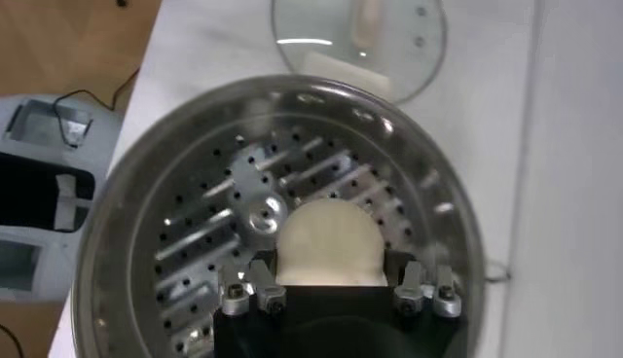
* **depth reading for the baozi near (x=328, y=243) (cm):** 21.7
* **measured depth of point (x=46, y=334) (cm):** 102.4
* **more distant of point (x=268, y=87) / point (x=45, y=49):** point (x=45, y=49)
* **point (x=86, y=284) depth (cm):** 21.4
